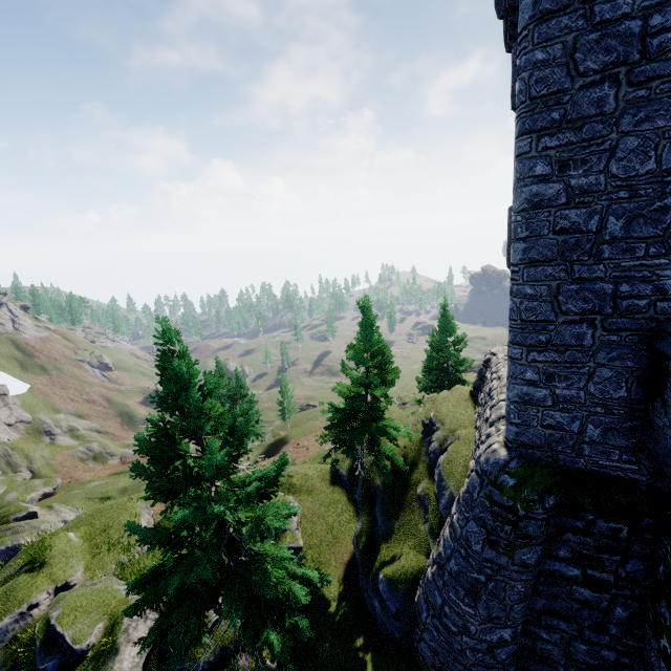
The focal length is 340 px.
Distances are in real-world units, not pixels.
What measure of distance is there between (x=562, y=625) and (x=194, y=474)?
37.0 ft

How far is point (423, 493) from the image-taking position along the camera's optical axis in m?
15.2

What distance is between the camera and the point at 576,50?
6793 millimetres

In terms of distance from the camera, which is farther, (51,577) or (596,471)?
(51,577)

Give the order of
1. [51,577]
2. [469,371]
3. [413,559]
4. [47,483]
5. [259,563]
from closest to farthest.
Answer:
[259,563] → [413,559] → [51,577] → [47,483] → [469,371]

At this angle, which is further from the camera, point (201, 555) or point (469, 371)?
point (469, 371)

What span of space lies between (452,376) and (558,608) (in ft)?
82.2

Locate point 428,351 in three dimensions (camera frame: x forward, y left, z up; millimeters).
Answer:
(34406, -9515, -1667)

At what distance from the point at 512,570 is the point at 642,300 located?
7649 mm

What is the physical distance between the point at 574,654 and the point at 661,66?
14.3m

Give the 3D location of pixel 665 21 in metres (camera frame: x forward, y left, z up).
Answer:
(6.16, -6.05, 5.77)

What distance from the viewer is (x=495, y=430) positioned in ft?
36.1

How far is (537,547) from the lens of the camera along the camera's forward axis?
29.4 ft

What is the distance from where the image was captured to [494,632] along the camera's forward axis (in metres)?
9.49

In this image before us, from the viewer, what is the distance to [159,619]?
832 centimetres

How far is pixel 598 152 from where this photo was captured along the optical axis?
7043mm

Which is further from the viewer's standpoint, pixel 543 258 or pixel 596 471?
pixel 596 471

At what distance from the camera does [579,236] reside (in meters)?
7.55

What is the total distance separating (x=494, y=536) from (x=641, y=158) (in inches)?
379

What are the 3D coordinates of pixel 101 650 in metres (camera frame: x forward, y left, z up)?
(11.36, 7.93, -10.67)

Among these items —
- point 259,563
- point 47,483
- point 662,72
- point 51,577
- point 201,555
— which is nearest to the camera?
point 662,72

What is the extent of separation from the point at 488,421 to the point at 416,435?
6.00 m

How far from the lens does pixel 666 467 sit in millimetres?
7059
